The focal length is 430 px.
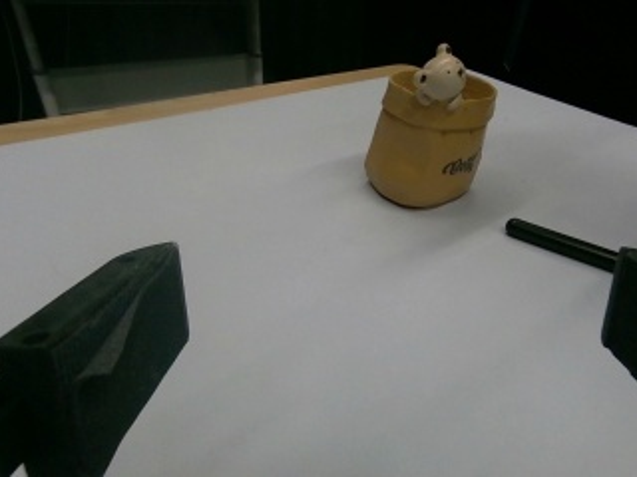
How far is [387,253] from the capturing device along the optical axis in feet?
0.852

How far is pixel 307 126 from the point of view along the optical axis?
41.3cm

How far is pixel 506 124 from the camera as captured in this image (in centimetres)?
44.7

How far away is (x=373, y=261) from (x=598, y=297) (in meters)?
0.131

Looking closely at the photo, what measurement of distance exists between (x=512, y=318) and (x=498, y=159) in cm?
20.1

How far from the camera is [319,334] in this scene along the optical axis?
8.15 inches

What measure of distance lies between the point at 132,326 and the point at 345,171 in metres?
0.284

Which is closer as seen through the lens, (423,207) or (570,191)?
(423,207)

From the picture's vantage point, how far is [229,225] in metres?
0.276

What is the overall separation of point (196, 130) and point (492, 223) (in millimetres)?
264

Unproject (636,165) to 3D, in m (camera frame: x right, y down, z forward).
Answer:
(0.298, -0.068, 0.382)

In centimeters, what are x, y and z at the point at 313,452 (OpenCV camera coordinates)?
(-0.2, 8.0, 16.1)

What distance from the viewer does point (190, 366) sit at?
19.0 centimetres

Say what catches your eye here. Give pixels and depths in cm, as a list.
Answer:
- cup [430,150]: 27.3 cm

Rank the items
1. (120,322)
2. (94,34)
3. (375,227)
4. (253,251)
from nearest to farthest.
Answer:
(120,322), (253,251), (375,227), (94,34)

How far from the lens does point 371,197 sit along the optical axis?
12.30 inches

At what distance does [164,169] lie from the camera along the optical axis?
33.0 cm

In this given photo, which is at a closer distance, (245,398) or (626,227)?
(245,398)
